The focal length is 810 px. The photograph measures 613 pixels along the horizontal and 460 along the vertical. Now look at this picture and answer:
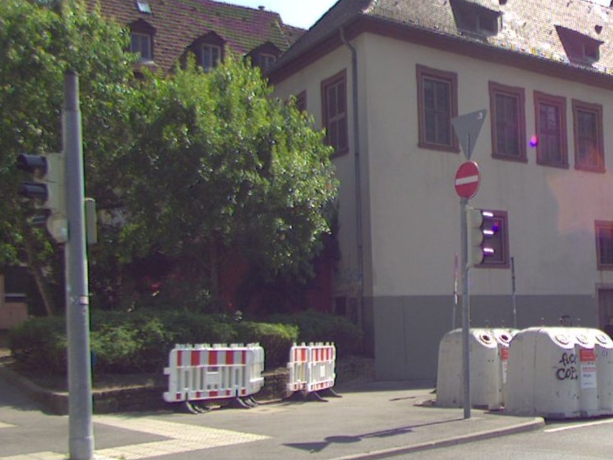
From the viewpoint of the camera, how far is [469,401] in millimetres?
14801

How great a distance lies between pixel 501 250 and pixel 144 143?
1139 cm

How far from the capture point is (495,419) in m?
11.7

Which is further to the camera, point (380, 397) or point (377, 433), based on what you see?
point (380, 397)

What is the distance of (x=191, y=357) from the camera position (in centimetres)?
1387

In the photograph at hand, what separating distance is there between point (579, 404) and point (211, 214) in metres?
7.94

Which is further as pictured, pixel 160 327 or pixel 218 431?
pixel 160 327

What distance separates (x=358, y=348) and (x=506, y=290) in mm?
5229

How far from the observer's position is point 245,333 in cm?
1653

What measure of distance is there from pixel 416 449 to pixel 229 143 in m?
10.0

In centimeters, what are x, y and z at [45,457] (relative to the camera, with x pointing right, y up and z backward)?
(-281, -241, -926)

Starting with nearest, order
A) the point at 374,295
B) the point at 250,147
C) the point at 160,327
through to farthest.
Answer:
the point at 160,327 → the point at 250,147 → the point at 374,295

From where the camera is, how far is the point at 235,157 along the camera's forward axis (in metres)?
17.2

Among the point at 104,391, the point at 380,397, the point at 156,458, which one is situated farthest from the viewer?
the point at 380,397

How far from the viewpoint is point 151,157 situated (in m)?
18.7

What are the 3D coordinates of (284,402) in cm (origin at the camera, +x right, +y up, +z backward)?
(-39, -311, -1523)

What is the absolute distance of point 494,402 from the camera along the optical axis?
1469 cm

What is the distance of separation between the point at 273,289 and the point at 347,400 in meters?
7.61

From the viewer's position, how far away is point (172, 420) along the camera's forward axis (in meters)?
12.3

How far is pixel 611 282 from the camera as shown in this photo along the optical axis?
2679cm

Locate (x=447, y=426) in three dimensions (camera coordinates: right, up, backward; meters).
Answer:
(1.95, -2.62, -10.91)

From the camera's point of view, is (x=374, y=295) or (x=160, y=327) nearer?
(x=160, y=327)

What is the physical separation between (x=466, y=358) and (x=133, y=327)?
5973mm
